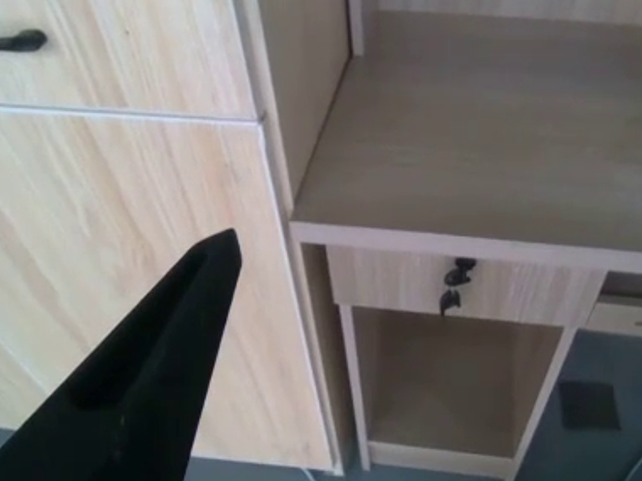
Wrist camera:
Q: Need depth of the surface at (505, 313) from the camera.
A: 0.560 m
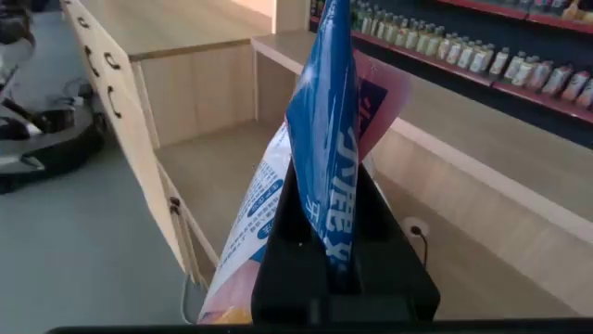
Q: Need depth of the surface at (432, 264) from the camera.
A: 0.571 m
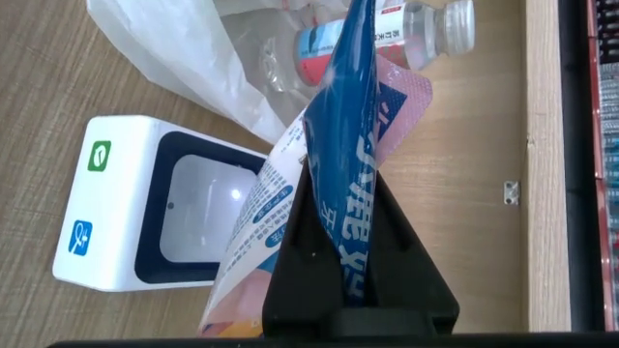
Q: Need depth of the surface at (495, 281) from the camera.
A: 0.333 m
